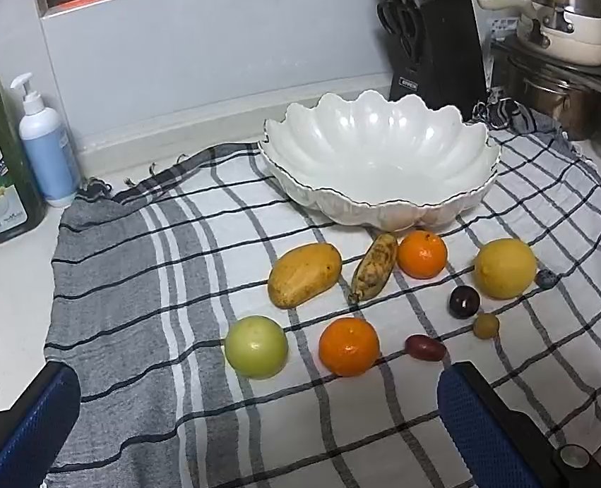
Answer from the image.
camera distance difference the surface at <534, 204> vs the surface at <156, 448>: 226 mm.
camera distance difference the surface at <248, 186> vs the surface at <14, 486>: 479 mm.
camera distance difference the surface at <372, 112> vs the surface at <383, 193>: 85 mm.
